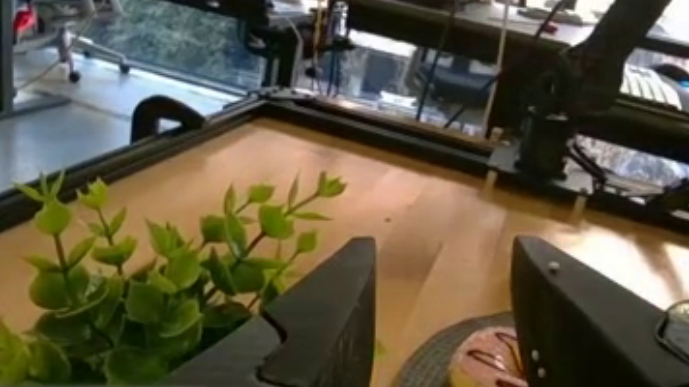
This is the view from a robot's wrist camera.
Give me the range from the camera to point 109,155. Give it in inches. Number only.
23.5
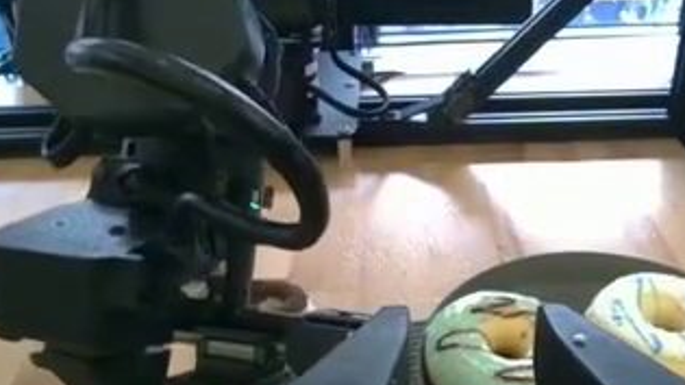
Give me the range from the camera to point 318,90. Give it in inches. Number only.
25.0
